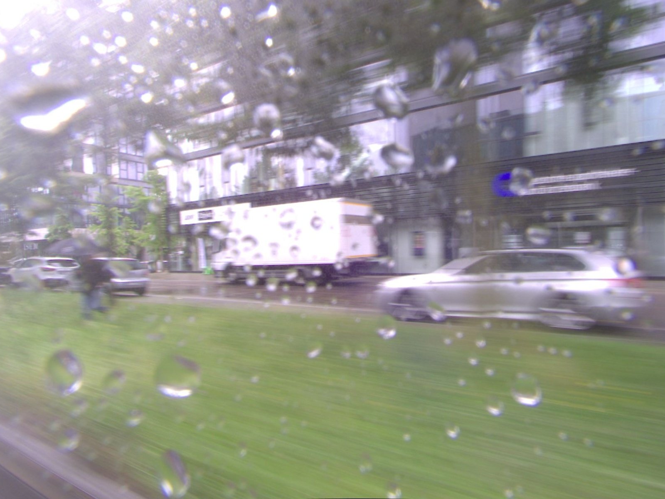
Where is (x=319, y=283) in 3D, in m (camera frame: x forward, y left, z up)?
(18.50, 0.58, -1.49)

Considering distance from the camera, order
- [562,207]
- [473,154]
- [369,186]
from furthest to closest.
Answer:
[369,186]
[562,207]
[473,154]

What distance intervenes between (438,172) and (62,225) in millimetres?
40293

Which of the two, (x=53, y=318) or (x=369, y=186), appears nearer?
(x=53, y=318)

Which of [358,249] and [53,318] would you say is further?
[358,249]

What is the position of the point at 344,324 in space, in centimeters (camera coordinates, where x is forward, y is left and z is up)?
(664, -21, -117)

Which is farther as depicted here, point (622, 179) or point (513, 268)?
point (622, 179)

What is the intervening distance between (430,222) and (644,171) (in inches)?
347

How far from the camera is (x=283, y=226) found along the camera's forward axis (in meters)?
18.0

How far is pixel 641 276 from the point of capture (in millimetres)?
14332

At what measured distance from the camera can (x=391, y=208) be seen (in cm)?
2125

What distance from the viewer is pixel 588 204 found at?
15823 mm

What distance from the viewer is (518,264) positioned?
282 inches

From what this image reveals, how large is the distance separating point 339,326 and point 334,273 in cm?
1006

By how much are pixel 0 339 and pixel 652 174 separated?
63.5 feet

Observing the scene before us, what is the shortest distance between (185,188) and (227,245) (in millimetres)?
13760

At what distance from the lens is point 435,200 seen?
64.3 ft

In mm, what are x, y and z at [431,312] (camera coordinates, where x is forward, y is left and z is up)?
(8051, -1994, -1206)

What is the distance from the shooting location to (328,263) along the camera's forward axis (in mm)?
16728

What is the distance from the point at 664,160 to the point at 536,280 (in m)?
12.2

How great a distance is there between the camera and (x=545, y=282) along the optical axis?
6.94 m

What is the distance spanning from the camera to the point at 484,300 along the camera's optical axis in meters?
5.45

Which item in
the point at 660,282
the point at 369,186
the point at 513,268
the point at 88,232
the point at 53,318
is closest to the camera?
the point at 513,268
